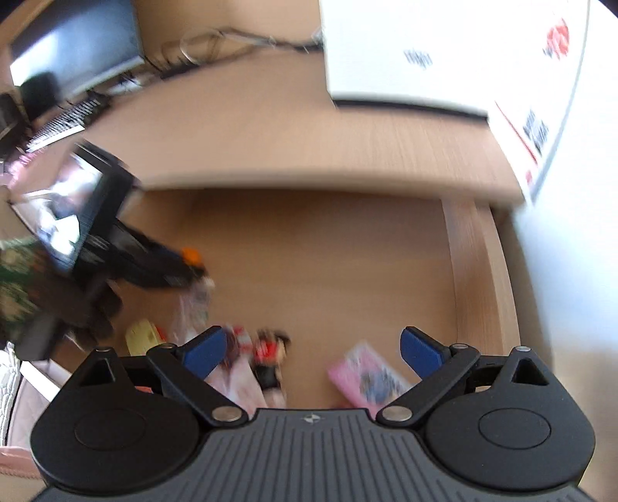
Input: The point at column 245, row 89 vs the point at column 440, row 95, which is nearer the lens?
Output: point at column 440, row 95
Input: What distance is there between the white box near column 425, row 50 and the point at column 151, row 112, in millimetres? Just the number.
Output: 486
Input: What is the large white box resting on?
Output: The large white box is on the wooden desktop.
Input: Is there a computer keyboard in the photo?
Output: Yes, there is a keyboard in view.
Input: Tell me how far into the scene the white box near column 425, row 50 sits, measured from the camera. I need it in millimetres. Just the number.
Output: 239
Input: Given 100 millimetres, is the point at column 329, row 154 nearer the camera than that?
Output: no
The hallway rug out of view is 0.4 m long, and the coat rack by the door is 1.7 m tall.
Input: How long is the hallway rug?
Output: The hallway rug is 0.4 m long.
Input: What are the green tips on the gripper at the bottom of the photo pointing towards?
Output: The tips are blue, not green; they point into the wooden compartment.
